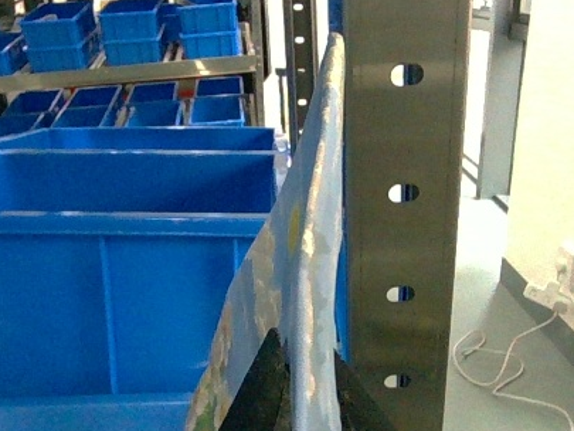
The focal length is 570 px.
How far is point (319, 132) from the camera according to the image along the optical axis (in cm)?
10.7

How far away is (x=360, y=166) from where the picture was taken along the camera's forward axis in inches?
9.36

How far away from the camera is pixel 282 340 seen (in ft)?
0.286

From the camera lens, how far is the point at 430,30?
0.219 meters

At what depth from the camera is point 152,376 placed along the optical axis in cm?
43.8

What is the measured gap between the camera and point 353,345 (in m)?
0.271

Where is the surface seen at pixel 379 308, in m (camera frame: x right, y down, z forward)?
(0.041, 0.042, 0.264)

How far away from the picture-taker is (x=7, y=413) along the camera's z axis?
0.425 meters

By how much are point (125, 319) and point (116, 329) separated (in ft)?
0.036

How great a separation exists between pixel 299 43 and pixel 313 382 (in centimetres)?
80.3

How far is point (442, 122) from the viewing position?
0.762ft

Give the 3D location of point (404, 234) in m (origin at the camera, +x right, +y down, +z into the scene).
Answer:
(0.050, 0.008, 0.250)

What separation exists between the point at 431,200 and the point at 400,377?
3.64 inches

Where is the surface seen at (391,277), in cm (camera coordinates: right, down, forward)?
(4.6, 2.8, 25.8)

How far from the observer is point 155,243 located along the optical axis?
404 mm
